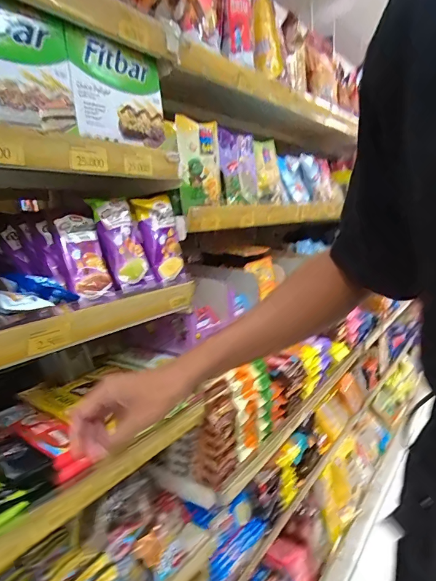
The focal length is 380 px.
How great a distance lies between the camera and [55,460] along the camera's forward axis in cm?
46.2

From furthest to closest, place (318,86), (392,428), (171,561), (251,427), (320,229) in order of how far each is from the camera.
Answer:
(392,428), (320,229), (318,86), (251,427), (171,561)

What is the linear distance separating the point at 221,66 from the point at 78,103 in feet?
1.020

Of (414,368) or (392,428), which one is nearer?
(392,428)

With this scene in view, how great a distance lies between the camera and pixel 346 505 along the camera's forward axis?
1270 mm

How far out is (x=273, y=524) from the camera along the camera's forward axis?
88.1 centimetres

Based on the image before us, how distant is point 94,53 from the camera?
0.471 m

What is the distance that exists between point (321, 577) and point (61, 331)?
1.126 metres

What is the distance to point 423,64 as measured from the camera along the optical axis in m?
0.227

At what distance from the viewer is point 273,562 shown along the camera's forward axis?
3.238ft

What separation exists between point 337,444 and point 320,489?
152 mm

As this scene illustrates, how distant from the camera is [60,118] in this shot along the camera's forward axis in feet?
1.445

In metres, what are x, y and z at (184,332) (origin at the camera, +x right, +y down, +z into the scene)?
(-0.059, 0.074, 0.662)

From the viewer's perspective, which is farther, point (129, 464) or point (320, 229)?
point (320, 229)

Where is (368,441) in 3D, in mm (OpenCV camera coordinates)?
(617, 622, 1554)

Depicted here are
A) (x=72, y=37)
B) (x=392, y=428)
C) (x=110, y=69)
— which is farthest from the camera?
(x=392, y=428)

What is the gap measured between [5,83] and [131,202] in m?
0.208

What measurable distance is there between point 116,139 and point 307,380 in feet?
2.363

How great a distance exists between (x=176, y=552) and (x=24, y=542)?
30.7cm

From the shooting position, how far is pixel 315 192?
40.34 inches

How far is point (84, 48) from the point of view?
456 mm

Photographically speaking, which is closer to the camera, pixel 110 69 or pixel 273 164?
pixel 110 69

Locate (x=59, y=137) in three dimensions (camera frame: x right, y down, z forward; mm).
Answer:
(-180, -173, 429)
